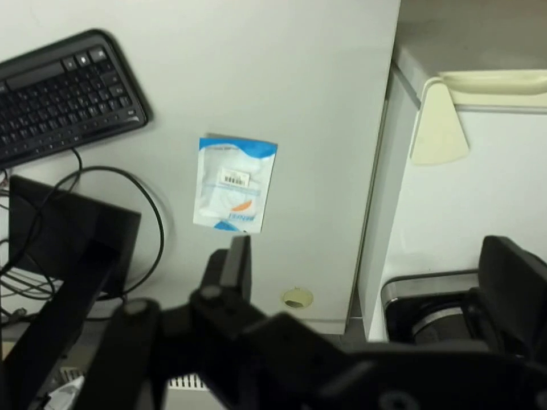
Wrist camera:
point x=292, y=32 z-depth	0.651 m
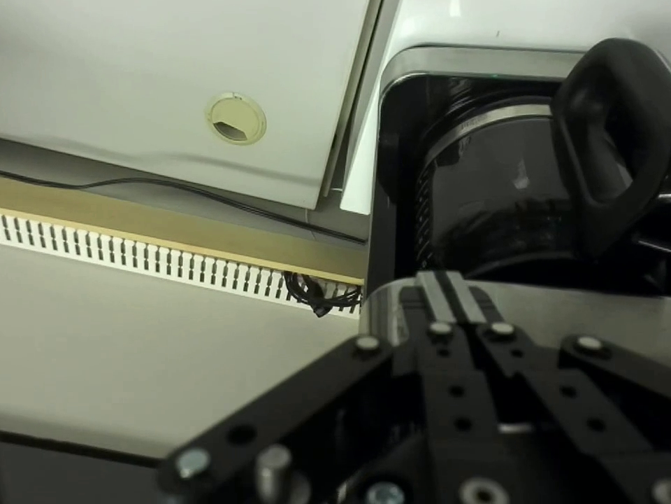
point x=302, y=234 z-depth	0.695 m
